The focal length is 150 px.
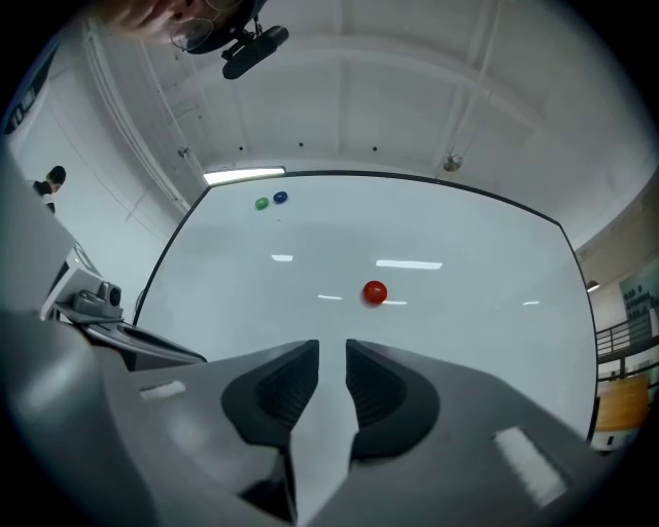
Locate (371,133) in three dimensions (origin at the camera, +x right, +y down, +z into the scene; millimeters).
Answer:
(537, -1704, 1677)

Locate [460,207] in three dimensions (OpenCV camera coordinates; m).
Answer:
(0.270, -0.114, 0.258)

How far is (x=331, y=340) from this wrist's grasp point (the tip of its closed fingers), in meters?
0.074

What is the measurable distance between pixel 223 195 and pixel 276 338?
38.5 centimetres

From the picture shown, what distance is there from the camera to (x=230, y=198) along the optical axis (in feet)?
1.089

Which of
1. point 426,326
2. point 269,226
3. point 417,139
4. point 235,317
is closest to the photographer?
point 426,326

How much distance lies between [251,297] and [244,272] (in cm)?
4.7

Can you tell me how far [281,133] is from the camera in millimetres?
1796

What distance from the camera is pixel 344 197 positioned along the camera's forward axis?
286mm

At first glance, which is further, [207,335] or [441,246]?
[441,246]

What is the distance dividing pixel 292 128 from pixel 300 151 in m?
0.364

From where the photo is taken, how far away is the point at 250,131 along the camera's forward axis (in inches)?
69.11

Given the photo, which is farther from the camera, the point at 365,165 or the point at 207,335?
the point at 365,165

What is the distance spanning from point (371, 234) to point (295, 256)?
123mm

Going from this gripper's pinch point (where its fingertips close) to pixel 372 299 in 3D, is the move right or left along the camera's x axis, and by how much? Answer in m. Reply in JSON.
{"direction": "right", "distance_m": 0.056}

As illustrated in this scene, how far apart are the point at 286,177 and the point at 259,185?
6.9 cm

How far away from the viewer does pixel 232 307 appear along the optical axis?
0.197 meters

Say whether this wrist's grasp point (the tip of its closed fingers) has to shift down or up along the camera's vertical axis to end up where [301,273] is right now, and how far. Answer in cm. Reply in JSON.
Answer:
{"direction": "up", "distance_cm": 3.7}

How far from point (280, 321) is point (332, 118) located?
7.784 ft

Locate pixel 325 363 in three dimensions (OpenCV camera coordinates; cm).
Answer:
(-0.5, 11.5, 15.7)

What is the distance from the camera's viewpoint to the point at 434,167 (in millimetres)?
1846

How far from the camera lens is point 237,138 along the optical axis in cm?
184.1

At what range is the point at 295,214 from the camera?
0.896 ft

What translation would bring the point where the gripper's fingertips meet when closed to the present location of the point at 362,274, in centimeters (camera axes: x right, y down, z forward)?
(5.1, -3.7, 10.0)

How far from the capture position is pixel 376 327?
0.172 metres

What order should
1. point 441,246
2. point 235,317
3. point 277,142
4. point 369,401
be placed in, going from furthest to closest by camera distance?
point 277,142, point 441,246, point 235,317, point 369,401

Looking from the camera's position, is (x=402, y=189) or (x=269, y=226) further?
(x=402, y=189)
